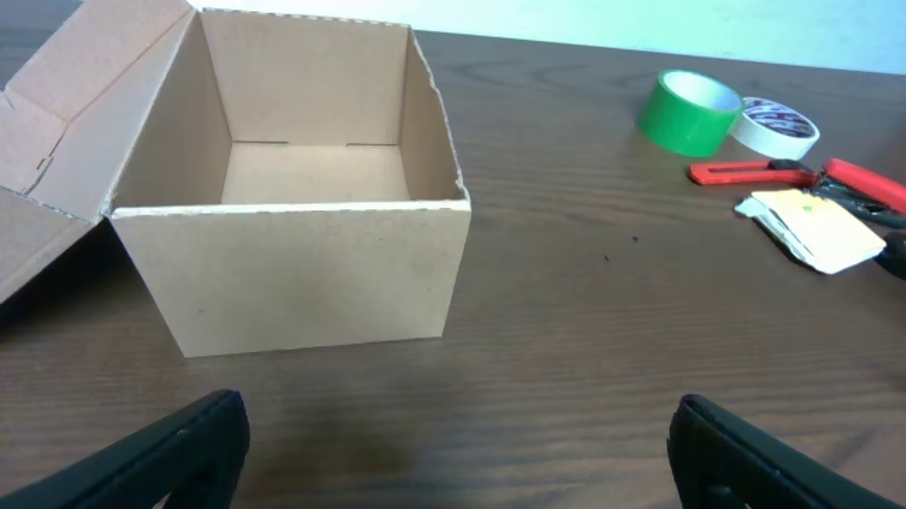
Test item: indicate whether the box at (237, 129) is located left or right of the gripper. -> left
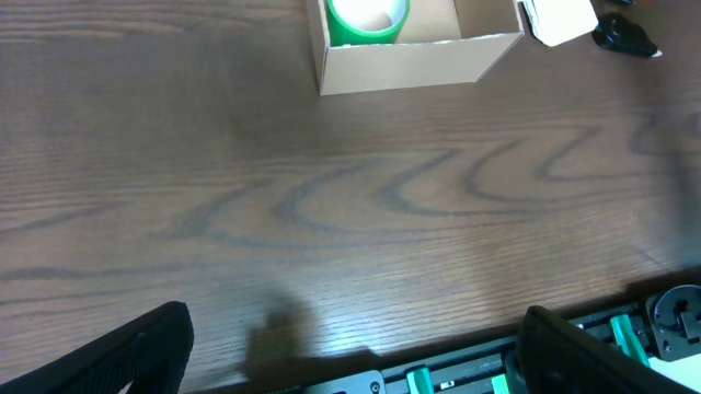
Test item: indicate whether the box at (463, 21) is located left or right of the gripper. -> right
